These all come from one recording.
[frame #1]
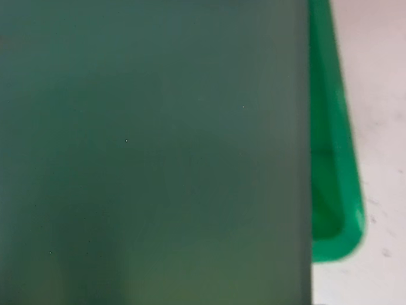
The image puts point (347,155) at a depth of 22.3 cm.
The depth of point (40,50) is 6.4 cm.
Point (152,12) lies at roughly 6.6 cm from the camera.
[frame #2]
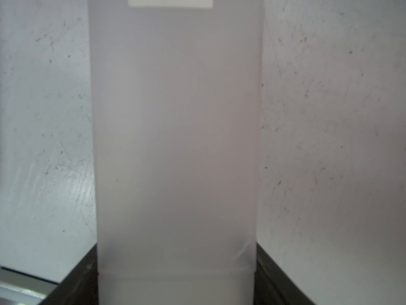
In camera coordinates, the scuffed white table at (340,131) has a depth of 14.1 cm.
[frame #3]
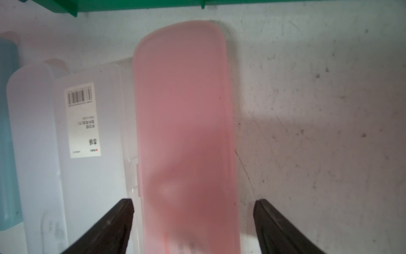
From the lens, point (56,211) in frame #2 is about 10.6 cm away.
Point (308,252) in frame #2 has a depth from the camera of 13.9 cm.
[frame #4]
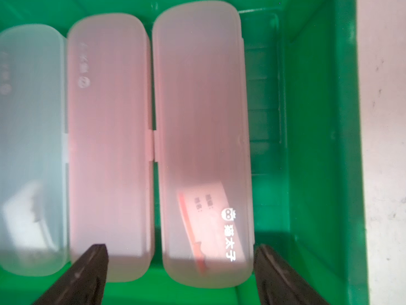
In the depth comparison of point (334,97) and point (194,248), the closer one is point (334,97).
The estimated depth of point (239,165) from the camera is 14.6 cm.
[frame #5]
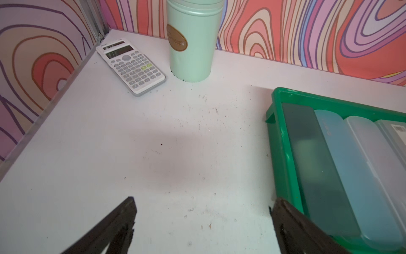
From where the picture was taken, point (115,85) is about 30.9 cm away.
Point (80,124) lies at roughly 25.6 cm from the camera.
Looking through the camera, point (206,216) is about 21.5 cm away.
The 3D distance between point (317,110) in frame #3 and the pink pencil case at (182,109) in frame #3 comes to 9.6 cm.
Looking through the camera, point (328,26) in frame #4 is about 11.0 cm away.
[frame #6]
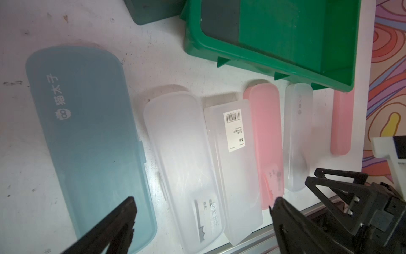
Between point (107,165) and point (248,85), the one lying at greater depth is point (248,85).
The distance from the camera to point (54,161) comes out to 13.1 cm.
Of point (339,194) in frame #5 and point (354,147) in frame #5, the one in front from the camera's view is point (339,194) in frame #5.
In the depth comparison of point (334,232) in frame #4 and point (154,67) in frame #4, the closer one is point (334,232) in frame #4.
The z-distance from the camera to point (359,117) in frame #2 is 14.3 cm.
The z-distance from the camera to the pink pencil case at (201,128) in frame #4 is 14.7 cm.
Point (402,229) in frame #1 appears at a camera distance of 28.3 cm.
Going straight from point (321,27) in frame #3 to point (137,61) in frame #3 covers 13.9 cm.
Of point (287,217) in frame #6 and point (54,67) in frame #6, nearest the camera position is point (287,217) in frame #6.
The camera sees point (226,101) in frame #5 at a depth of 32.9 cm.
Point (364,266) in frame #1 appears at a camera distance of 28.3 cm.
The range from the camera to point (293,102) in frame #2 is 13.4 cm.
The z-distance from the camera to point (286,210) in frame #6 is 7.9 cm.
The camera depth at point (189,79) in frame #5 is 33.7 cm.
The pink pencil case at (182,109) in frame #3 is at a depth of 10.9 cm.
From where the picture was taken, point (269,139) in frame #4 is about 16.5 cm away.
